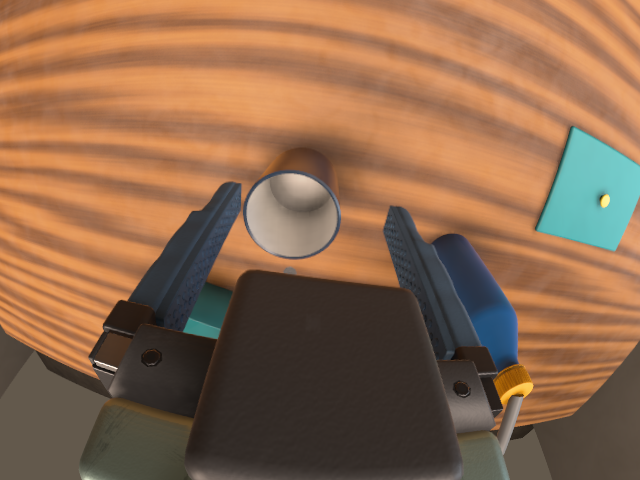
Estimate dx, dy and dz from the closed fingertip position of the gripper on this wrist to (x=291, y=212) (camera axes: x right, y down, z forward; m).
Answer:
(-0.028, -0.012, 0.169)

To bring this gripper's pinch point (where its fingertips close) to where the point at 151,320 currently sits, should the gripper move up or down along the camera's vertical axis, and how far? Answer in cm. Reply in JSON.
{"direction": "down", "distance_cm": 4.0}

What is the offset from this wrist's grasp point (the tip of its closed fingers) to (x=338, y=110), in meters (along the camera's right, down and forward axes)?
(0.022, -0.112, 0.123)

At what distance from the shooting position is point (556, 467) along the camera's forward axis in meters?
1.456

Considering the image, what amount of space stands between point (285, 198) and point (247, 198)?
98 millimetres

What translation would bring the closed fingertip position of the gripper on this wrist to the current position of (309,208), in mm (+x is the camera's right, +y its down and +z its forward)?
(-9, -17, 171)

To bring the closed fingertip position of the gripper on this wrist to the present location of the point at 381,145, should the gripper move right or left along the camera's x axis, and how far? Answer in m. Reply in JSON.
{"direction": "right", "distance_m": 0.067}

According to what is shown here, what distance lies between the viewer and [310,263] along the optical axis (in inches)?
15.01

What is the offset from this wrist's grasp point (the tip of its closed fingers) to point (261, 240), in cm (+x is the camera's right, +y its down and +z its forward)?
(-4.8, 1.8, 9.6)

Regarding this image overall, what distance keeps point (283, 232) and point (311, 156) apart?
77mm

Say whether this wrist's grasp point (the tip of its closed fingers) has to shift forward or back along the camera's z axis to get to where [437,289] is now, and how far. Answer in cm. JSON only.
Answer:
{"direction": "back", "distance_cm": 6.2}

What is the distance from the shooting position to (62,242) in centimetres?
38.7

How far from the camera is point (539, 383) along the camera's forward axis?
1.716 ft

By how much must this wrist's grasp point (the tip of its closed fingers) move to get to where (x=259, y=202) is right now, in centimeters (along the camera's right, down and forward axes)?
(-5.4, -1.7, 11.9)

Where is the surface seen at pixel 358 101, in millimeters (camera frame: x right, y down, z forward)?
(38, -138, 285)

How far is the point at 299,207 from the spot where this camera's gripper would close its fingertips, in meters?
0.173

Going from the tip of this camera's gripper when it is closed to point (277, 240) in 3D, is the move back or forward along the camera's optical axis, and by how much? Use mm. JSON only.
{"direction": "forward", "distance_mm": 113}

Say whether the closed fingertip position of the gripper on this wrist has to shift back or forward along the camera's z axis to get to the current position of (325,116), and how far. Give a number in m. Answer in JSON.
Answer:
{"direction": "forward", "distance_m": 0.127}

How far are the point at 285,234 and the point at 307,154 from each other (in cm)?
7.9

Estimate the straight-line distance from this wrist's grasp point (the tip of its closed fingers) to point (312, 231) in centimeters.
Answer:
13.0
